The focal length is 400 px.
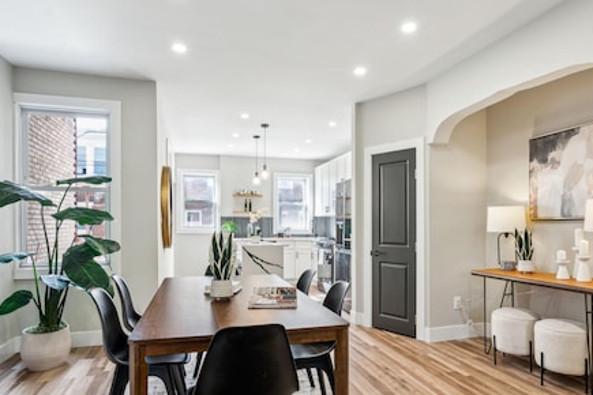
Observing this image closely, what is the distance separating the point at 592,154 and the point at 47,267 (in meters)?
5.03

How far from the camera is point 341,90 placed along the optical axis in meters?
4.50

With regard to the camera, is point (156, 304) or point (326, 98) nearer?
point (156, 304)

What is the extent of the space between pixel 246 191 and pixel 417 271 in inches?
206

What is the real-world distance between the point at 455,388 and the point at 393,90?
3094mm

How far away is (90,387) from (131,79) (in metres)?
2.90

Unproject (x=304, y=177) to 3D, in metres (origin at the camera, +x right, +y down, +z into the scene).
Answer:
(0.21, -0.43, 9.12)

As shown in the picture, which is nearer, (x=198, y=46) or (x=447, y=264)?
(x=198, y=46)

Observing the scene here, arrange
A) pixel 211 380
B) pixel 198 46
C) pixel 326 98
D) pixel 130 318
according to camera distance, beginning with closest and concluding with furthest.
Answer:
1. pixel 211 380
2. pixel 130 318
3. pixel 198 46
4. pixel 326 98

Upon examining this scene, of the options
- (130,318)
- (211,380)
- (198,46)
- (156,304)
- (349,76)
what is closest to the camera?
(211,380)

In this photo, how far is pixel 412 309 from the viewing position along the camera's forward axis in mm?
4231

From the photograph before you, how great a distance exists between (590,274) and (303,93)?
130 inches

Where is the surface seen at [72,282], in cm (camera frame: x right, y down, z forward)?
(-177, 69, 326)

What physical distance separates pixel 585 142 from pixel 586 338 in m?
1.59

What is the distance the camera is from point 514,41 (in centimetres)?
310

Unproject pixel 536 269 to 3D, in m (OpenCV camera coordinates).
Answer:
(2.31, 0.69, 3.66)

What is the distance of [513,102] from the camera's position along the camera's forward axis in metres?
4.02

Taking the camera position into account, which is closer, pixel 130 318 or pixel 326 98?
pixel 130 318

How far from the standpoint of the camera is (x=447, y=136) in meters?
4.13

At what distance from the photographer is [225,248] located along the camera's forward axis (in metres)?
2.44

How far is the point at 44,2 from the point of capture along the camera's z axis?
279 cm

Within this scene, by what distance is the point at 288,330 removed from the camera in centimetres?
171

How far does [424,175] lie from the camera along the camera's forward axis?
13.7 ft
